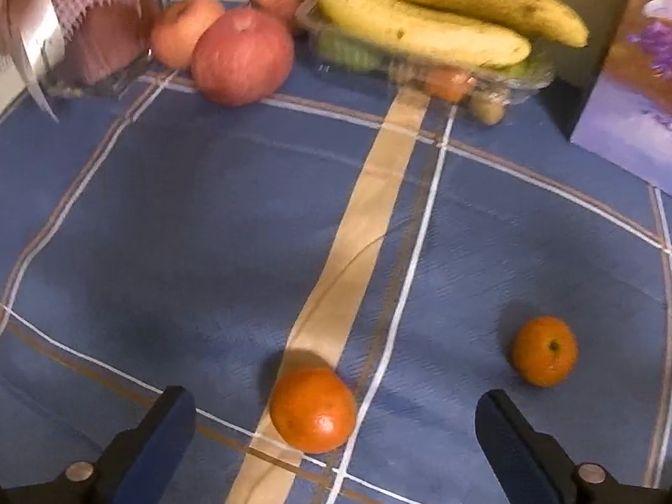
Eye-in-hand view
farther from camera (the orange @ (314, 408) vs the desk @ (103, 227)): the desk
gripper opening for the orange @ (314, 408): 37 mm
the desk @ (103, 227) ↔ the orange @ (314, 408) distance: 177 mm
